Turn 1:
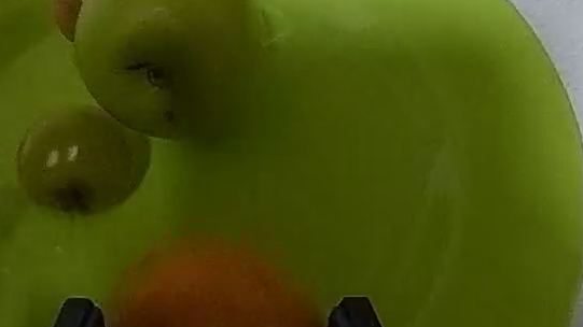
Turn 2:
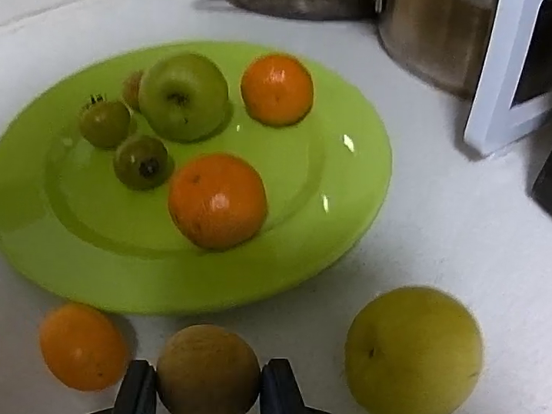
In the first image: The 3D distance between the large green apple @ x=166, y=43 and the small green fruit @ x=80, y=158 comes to 38 millimeters.
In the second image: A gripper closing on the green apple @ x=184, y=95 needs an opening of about 51 millimeters.
